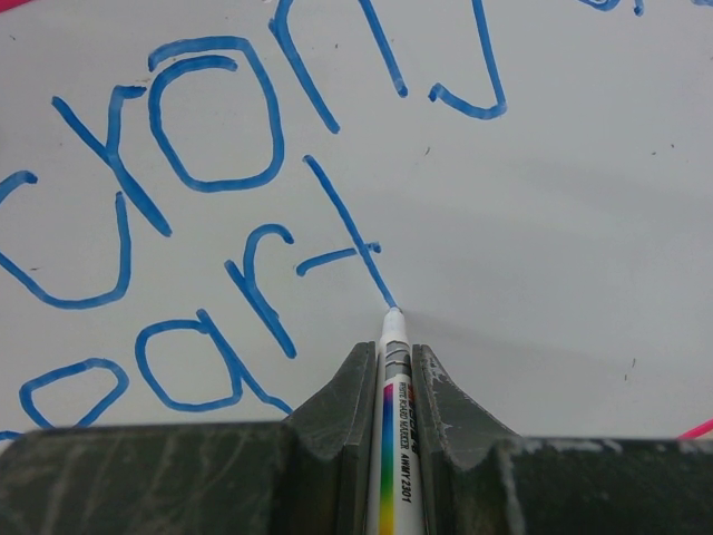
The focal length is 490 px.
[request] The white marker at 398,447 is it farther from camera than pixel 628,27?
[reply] No
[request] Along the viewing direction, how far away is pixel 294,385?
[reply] That's 184 millimetres.
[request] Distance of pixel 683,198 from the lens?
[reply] Maybe 173 millimetres.
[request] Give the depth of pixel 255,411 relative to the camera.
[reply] Roughly 186 millimetres from the viewpoint.
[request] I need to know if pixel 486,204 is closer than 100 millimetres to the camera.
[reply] No
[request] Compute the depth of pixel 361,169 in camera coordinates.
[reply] It's roughly 158 millimetres from the lens.
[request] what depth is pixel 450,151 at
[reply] It's about 158 millimetres away.
